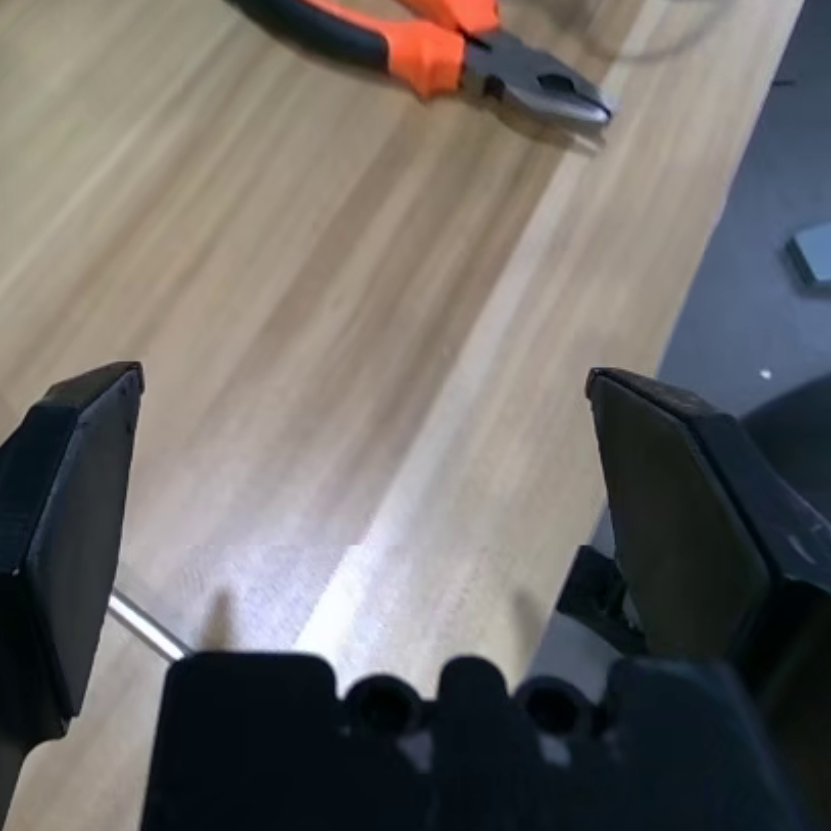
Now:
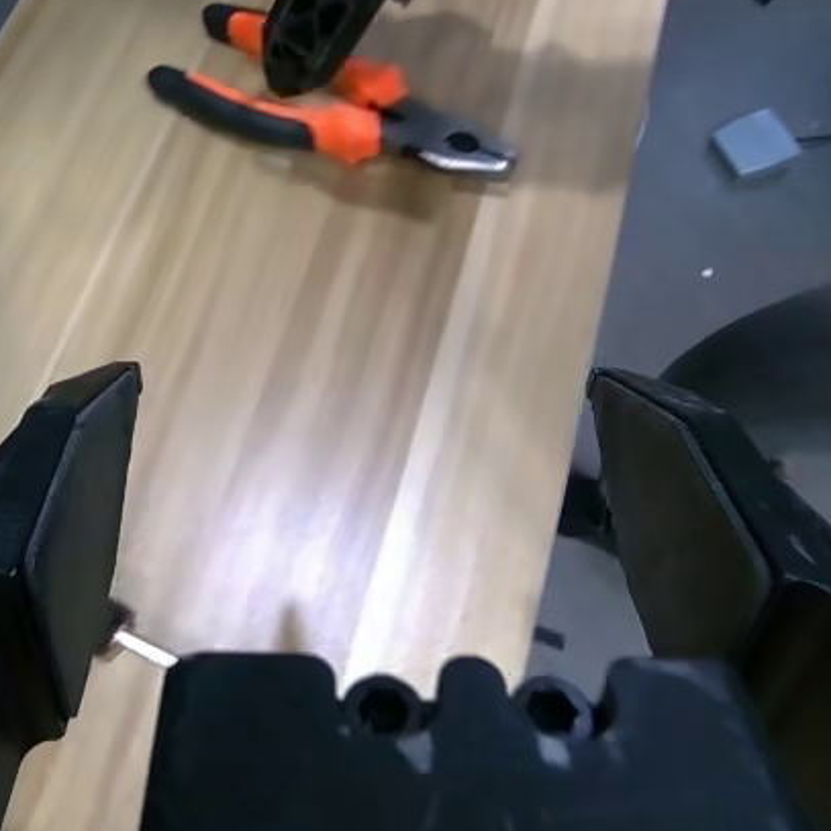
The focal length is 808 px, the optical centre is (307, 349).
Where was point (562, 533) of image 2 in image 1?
[562, 609]
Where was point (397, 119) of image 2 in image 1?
[484, 48]
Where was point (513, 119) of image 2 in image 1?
[614, 80]
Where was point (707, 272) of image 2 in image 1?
[765, 373]
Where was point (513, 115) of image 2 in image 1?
[615, 76]
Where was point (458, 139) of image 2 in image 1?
[551, 81]
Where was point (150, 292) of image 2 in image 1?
[170, 185]
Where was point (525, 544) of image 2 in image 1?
[548, 542]
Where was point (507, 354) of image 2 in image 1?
[563, 324]
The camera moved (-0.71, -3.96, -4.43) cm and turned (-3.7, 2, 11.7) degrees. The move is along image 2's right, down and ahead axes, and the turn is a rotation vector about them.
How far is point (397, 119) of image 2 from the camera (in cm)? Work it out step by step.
In image 1: (484, 48)
Lens distortion: small
With the camera's turn undone = (484, 48) rotated by (3.7, -2, -11.7) degrees = (388, -39)
Disparity in y = -39 - 119 = -158 px
Pixels from centre = -39 - 349 = -388 px
Depth = (focal length * move down - pixels from centre * move ahead) / disparity = (808 * (-3.96) - (-388) * (-4.43)) / (-158) = (-3199.68 - 1718.84) / (-158) = -4918.52 / (-158) = 31.1 cm
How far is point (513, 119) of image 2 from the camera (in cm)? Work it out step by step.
In image 1: (614, 80)
Lens distortion: small
With the camera's turn undone = (614, 80) rotated by (3.7, -2, -11.7) degrees = (523, -31)
Disparity in y = -31 - 119 = -150 px
Pixels from centre = -31 - 349 = -380 px
Depth = (focal length * move down - pixels from centre * move ahead) / disparity = (808 * (-3.96) - (-380) * (-4.43)) / (-150) = (-3199.68 - 1683.4) / (-150) = -4883.08 / (-150) = 32.6 cm
